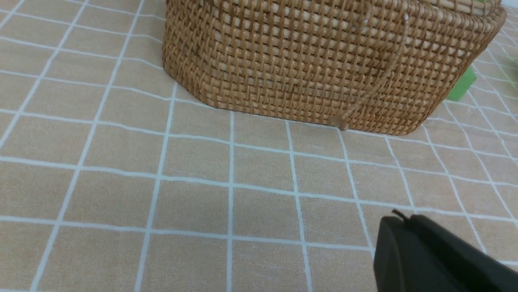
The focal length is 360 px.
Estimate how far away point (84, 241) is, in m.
0.20
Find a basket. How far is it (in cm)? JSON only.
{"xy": [353, 64], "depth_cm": 26.5}
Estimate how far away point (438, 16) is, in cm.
24.3
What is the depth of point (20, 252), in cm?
18.5
